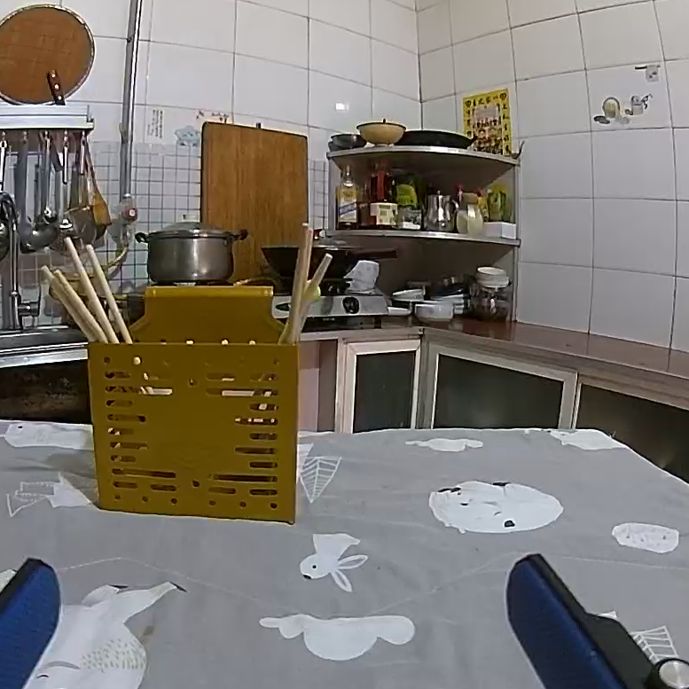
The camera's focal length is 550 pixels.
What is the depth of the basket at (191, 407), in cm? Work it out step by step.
Actual span ≈ 15.1 cm
Edges: (90, 404), (297, 404)
Span in pixels = 297 − 90 = 207 px
Distance from the camera = focal length × actual span / span in pixels = 550 × 15.1 / 207 = 40.1 cm
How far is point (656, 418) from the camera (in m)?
1.068
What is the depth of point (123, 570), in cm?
31.8
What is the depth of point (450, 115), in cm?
209.2
